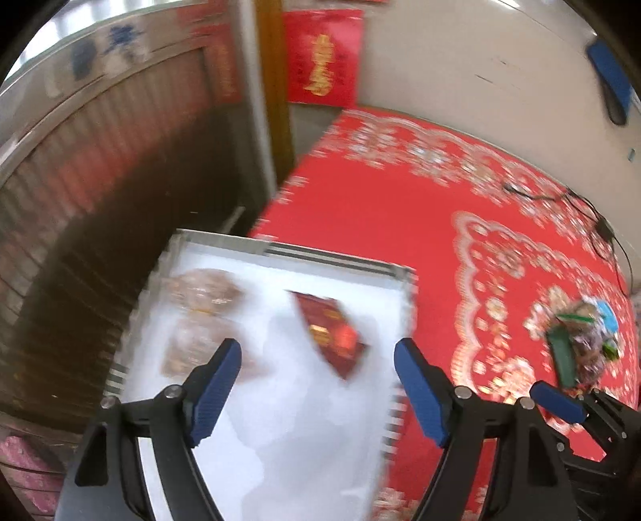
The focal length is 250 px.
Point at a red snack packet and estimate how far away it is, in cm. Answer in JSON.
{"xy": [333, 335], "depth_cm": 16.2}
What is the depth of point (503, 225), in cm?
27.5
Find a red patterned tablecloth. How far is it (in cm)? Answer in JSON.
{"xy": [401, 192], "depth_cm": 29.8}
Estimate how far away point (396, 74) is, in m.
0.390
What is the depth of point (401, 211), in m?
0.280
